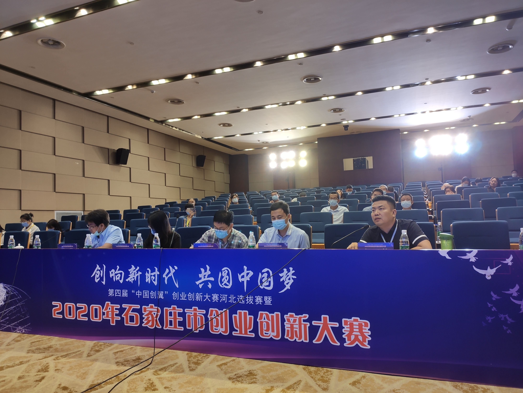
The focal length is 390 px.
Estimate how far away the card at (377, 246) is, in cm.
286.2
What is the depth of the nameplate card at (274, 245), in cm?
315.3
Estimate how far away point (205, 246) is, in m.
3.30
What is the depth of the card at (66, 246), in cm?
395.0
